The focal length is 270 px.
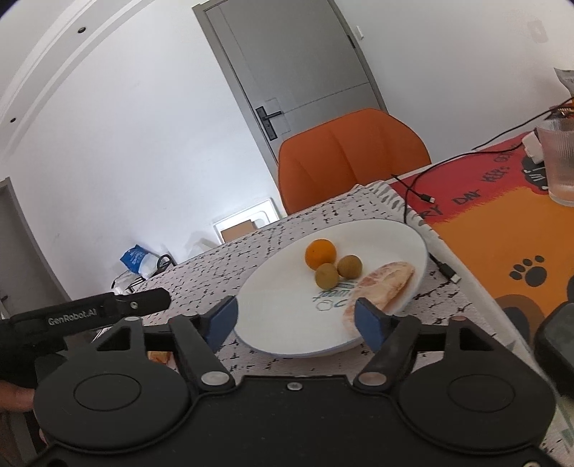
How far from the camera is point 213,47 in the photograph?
140.0cm

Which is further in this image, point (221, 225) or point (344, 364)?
point (221, 225)

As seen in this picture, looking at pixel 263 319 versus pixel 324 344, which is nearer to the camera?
pixel 324 344

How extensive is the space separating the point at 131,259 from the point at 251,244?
5.644ft

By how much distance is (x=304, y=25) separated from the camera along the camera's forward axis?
1.355 meters

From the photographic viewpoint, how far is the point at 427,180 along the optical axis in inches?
18.23

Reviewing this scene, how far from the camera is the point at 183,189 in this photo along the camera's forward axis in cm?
179.7

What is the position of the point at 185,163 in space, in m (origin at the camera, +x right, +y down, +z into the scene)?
(-0.767, -0.518, 1.725)

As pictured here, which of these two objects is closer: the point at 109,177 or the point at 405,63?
the point at 405,63

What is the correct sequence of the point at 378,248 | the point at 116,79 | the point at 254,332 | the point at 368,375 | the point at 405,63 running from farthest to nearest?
the point at 116,79 → the point at 405,63 → the point at 378,248 → the point at 254,332 → the point at 368,375

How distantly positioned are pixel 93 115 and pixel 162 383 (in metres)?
2.382

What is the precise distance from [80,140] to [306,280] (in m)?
2.364

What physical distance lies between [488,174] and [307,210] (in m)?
0.375

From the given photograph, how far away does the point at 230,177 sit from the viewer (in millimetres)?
1769

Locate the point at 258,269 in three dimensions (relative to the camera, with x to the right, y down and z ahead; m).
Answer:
(-0.045, 0.040, 0.332)

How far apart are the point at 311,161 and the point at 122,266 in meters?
2.085

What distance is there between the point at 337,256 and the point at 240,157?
1557 millimetres

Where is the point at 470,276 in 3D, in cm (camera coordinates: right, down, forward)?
(15.8, 3.5, 20.1)

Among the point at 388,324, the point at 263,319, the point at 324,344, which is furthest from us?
the point at 263,319

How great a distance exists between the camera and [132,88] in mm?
1479

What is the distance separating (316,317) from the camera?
10.23 inches

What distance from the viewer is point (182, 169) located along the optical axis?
1739mm

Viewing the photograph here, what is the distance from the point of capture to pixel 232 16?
1311mm
